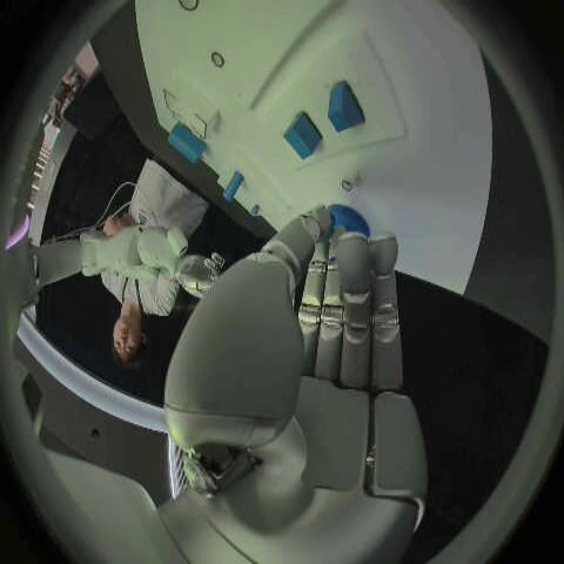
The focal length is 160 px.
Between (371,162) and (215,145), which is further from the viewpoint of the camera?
(215,145)

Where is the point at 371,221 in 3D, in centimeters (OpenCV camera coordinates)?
(9.3, -5.1, 15.1)

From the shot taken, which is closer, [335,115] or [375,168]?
[335,115]

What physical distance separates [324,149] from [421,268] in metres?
0.17

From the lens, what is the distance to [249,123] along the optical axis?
0.12 meters

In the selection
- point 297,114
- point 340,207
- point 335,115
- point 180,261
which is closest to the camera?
point 335,115

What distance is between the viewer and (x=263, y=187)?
0.726 feet

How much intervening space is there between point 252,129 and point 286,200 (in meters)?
0.10

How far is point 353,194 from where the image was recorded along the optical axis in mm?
133

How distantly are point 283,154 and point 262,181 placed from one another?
8.0 cm

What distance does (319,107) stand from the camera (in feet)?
0.25

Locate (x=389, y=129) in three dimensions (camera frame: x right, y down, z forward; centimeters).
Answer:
(5.9, -6.8, 6.2)

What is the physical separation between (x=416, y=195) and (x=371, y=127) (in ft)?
0.18

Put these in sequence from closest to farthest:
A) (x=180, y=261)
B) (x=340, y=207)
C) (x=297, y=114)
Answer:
(x=297, y=114) → (x=340, y=207) → (x=180, y=261)

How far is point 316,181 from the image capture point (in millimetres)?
148

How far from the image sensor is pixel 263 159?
0.528ft

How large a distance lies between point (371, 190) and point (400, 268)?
128 mm

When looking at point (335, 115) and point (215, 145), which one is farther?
point (215, 145)

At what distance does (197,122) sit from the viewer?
12.5 centimetres

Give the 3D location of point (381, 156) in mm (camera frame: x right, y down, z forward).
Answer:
(64, -66, 82)

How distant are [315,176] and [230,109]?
99 mm

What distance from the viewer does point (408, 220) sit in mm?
113

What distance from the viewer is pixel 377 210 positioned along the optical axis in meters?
0.13
